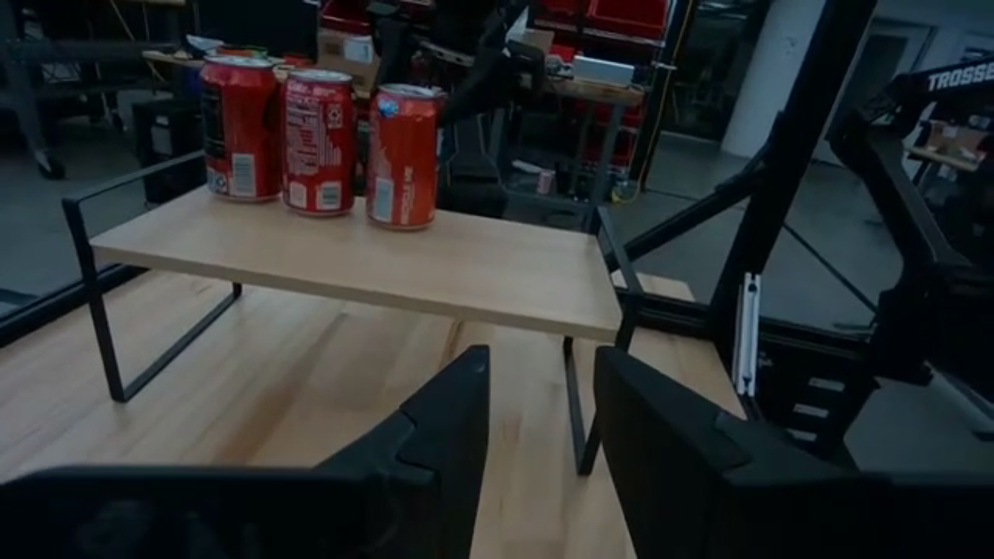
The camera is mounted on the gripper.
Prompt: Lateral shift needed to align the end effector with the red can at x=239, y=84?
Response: Left: 0.234 m

